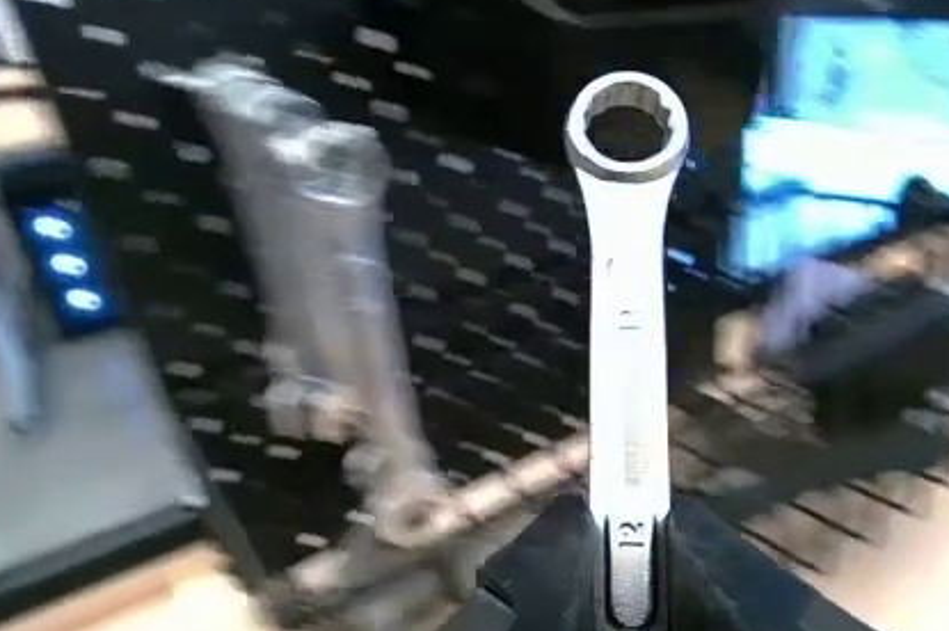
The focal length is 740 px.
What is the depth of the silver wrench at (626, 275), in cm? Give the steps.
Actual size ≈ 7.9 cm
Endpoints: (626, 72), (626, 627)
Size in the image = 627 - 72 = 555 px
Depth = focal length · actual size / size in the image = 740 · 7.9 / 555 = 10.5 cm
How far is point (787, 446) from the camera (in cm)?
33.6
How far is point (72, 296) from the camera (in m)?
2.392
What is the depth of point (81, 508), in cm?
162.7
